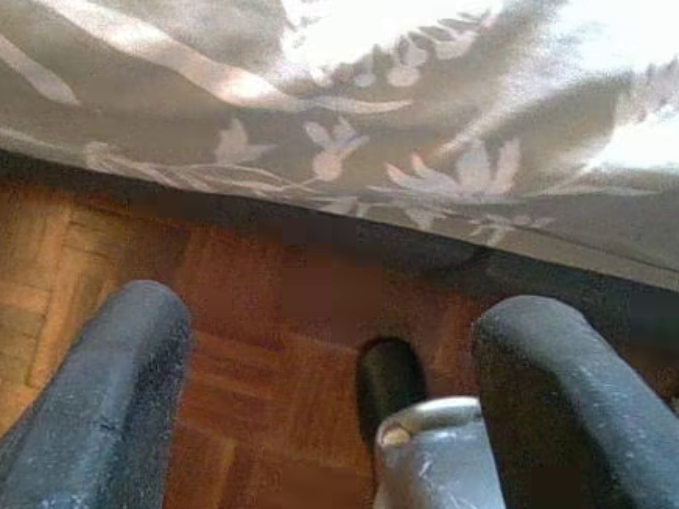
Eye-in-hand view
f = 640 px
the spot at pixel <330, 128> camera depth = 0.280 metres
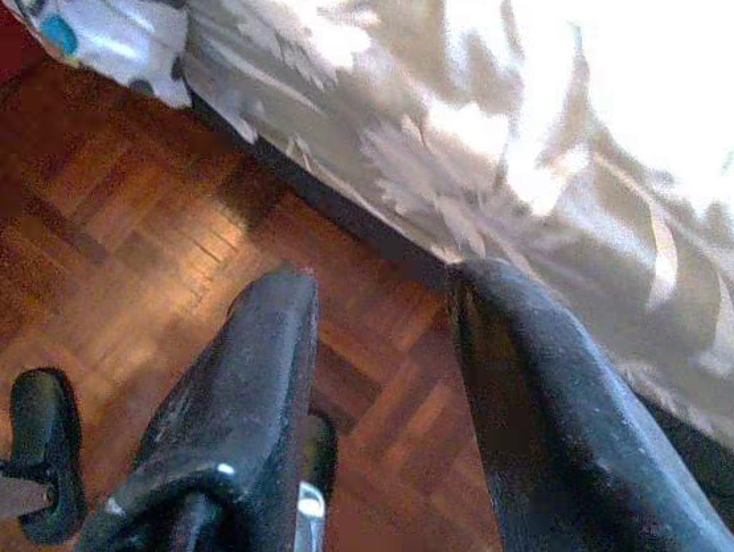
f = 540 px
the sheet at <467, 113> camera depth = 0.296 metres
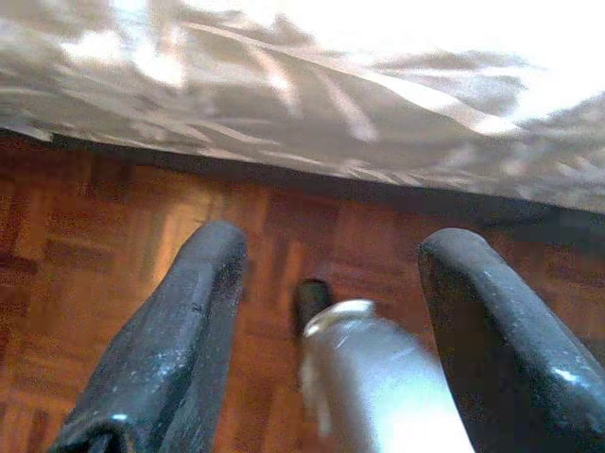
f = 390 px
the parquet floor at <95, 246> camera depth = 0.661 metres
